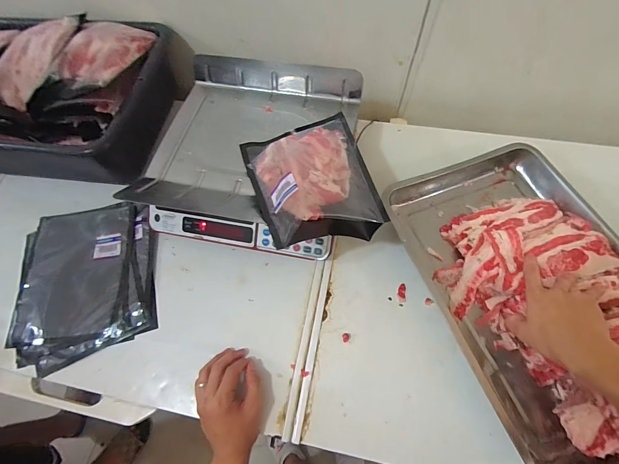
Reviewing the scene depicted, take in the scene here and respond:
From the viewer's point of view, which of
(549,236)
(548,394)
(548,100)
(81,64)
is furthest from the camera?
(548,100)

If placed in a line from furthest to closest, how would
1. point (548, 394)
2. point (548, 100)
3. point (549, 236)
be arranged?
point (548, 100) > point (549, 236) > point (548, 394)

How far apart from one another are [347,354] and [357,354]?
16mm

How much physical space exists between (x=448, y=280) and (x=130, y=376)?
558 mm

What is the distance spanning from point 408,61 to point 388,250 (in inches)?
15.37

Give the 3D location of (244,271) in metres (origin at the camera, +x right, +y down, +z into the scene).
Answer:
(-0.118, 0.072, 0.585)

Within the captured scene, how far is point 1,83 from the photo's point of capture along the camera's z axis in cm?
59.7

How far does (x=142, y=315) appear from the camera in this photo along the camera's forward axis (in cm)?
56.2

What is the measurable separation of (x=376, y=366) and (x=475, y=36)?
63.9 centimetres

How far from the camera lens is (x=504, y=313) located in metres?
0.516

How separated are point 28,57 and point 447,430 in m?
1.009

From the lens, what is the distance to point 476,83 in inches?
26.73

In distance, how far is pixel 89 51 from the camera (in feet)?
1.918

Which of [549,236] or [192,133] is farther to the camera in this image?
[192,133]

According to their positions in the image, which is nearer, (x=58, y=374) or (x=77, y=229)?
(x=58, y=374)

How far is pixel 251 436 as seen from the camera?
17.80 inches

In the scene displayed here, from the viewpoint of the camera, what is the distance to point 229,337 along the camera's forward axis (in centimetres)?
53.7

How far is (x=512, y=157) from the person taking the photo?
643 mm

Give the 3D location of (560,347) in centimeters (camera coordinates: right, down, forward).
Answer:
(31.3, 14.4, 39.8)

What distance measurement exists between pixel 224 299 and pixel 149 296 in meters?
0.136

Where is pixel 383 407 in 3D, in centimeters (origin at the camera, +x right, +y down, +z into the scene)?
(11.3, 27.0, 49.0)

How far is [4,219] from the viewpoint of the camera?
0.770 metres
